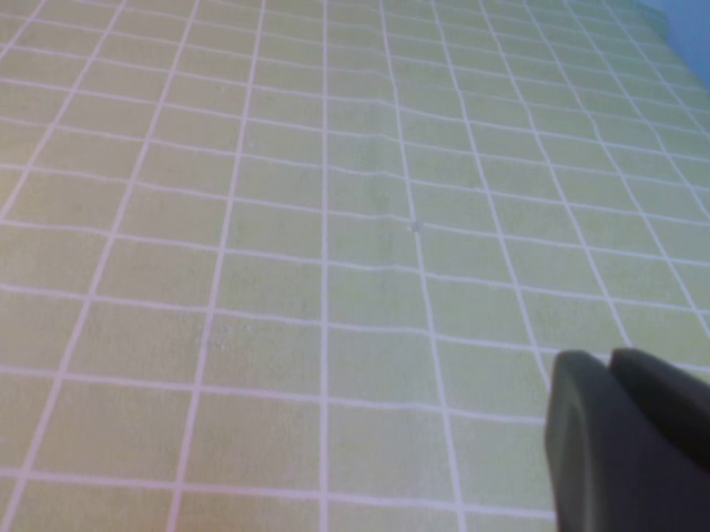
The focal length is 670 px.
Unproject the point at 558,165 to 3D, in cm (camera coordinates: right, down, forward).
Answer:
(14.6, -8.1, 47.8)

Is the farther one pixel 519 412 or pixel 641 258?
pixel 641 258

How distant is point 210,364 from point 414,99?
28.2cm

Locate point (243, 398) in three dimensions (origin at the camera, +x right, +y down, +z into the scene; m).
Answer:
(-0.048, 0.052, 0.295)

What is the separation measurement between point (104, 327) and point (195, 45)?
0.256 m

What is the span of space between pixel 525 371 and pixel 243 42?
0.318m

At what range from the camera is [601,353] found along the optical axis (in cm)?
35.4

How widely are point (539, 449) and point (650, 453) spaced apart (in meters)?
0.236

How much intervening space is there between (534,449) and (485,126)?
269mm

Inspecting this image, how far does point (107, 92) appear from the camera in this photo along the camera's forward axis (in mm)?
417

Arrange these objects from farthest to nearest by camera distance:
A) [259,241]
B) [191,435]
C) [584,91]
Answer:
[584,91]
[259,241]
[191,435]

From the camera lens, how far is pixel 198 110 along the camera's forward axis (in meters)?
0.426

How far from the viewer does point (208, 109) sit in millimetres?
429

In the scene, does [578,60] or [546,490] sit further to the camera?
[578,60]

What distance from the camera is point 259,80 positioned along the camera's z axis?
46.7 cm

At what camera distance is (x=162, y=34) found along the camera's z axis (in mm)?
481

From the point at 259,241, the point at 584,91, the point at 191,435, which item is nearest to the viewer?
the point at 191,435

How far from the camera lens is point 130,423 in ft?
0.894

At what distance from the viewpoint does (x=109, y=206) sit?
352 millimetres

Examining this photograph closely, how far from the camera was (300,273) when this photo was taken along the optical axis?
0.356 m

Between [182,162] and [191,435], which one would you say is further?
[182,162]

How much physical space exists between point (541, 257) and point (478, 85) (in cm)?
19.1

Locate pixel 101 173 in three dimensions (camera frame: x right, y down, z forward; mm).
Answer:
(-136, -58, 367)
